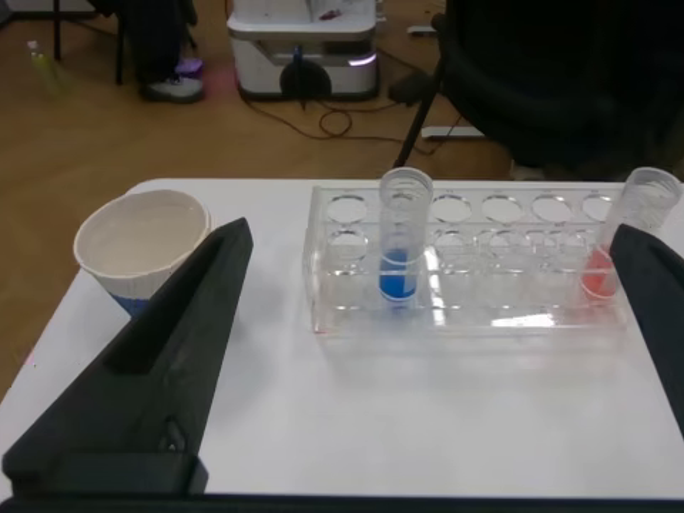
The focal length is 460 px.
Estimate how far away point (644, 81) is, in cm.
84.4
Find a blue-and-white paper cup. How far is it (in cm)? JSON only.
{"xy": [141, 250], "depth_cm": 29.7}
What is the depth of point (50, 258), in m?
1.305
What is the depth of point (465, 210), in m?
0.339
